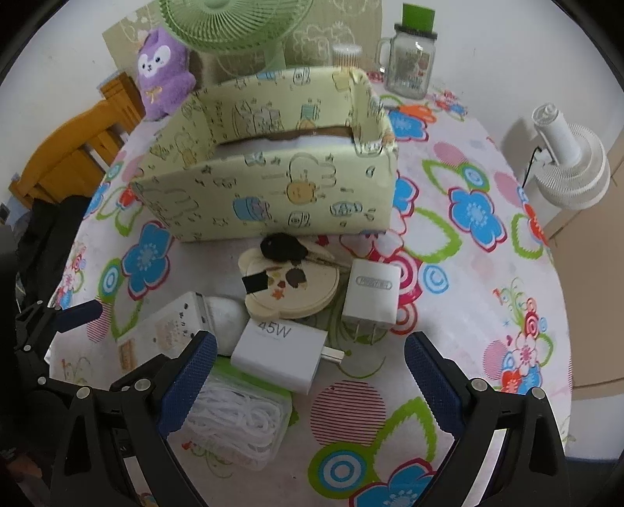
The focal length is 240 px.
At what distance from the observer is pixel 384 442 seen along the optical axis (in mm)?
142

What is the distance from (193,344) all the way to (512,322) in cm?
25.9

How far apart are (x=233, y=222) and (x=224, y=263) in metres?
0.044

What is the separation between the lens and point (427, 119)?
29.3cm

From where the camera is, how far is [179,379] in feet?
0.239

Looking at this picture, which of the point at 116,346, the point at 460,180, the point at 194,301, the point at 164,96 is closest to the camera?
the point at 194,301

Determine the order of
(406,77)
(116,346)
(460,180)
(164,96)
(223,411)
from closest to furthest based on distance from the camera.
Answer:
(223,411) < (116,346) < (460,180) < (406,77) < (164,96)

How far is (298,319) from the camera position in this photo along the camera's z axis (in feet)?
0.607

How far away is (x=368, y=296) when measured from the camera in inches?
6.60

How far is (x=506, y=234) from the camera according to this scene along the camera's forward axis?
204 mm

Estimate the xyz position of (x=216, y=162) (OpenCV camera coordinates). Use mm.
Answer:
(-58, -65, 130)

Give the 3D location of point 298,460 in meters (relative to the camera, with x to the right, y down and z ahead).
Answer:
(-0.009, 0.150, 0.141)

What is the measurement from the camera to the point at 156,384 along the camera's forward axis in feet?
0.217

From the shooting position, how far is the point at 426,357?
87 millimetres

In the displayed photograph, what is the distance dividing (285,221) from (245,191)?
4.5cm

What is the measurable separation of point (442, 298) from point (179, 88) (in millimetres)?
538

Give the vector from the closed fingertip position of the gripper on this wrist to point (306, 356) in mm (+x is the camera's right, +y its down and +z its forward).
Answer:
(-4, 22, 20)

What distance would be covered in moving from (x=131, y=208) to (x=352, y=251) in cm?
30.2

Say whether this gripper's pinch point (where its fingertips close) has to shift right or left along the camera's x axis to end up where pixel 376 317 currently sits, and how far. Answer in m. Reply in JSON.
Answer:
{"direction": "right", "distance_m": 0.045}

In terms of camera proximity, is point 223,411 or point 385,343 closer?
point 223,411

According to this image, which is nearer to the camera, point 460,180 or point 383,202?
point 383,202

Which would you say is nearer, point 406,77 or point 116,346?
point 116,346

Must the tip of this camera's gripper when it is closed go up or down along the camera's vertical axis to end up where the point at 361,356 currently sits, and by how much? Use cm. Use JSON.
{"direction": "down", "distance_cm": 3.2}

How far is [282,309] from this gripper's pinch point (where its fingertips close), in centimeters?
4.1

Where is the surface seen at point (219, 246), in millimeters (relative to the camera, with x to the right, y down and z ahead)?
(-88, -19, 220)

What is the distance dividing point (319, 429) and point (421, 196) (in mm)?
241

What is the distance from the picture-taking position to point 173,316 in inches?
6.17
